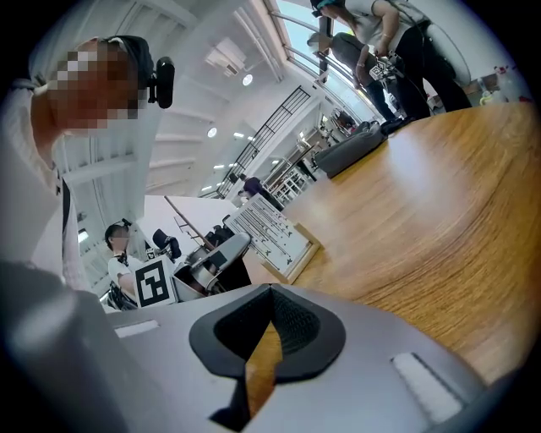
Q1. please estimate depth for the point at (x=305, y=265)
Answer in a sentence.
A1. I'd estimate 21.5 centimeters.

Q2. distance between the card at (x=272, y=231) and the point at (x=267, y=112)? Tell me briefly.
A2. Just about 677.3 centimeters.

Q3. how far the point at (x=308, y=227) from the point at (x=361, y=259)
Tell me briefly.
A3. Approximately 20.9 centimeters.

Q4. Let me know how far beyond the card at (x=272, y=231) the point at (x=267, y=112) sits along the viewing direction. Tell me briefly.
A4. 463.8 centimeters more distance.

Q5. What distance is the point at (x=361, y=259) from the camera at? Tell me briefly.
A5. About 13.7 centimeters.

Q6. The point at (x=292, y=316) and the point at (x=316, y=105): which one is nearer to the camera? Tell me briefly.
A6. The point at (x=292, y=316), I think.

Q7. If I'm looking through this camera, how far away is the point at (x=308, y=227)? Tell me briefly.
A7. 34.5 centimeters from the camera.

